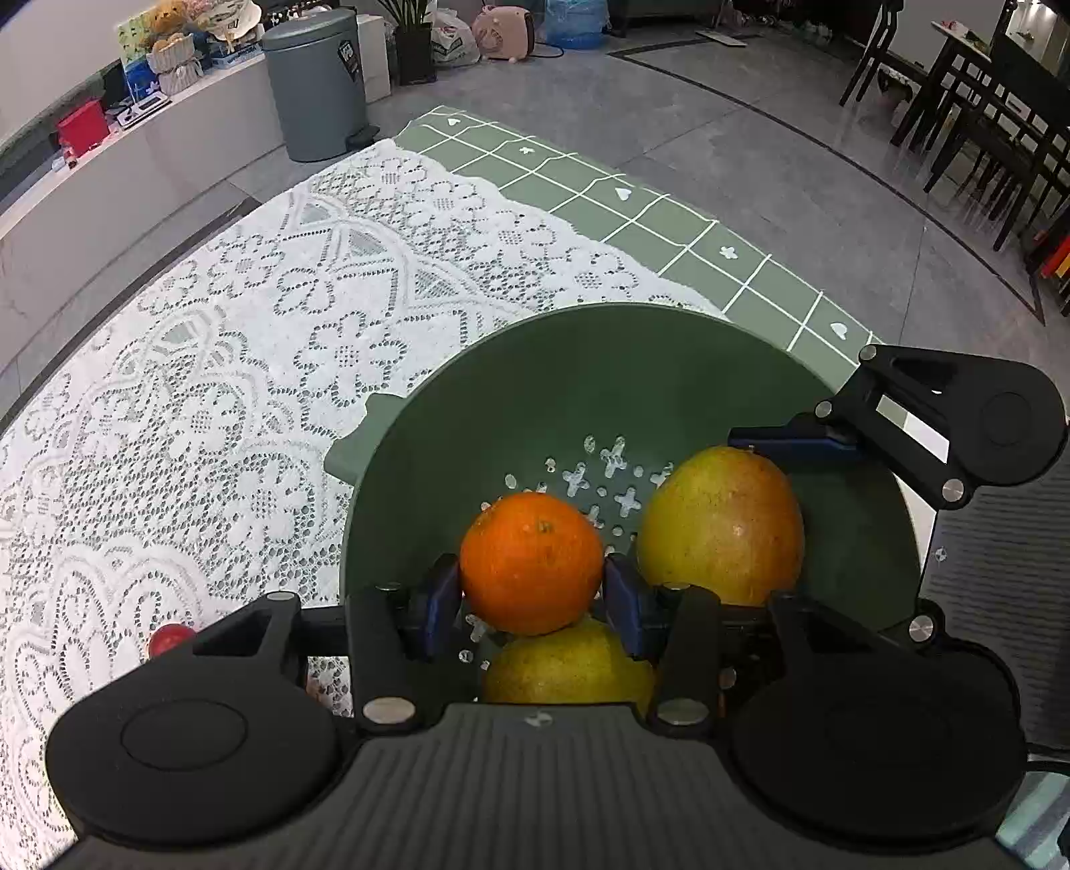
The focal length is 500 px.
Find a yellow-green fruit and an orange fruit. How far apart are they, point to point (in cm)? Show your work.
Yellow-green fruit: pixel (722, 527), depth ≈ 15.0 cm
Orange fruit: pixel (529, 554), depth ≈ 13.8 cm
Offset in the image plane ≈ 6.1 cm
Depth offset = 15.0 - 13.8 = 1.2 cm
Distance = √(offset in the image plane² + depth offset²) = √(6.1² + 1.2²) = 6.2 cm
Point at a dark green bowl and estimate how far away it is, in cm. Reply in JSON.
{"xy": [659, 379], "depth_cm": 20.9}
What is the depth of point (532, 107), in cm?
127.8
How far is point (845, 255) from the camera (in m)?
1.029
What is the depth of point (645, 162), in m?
1.137
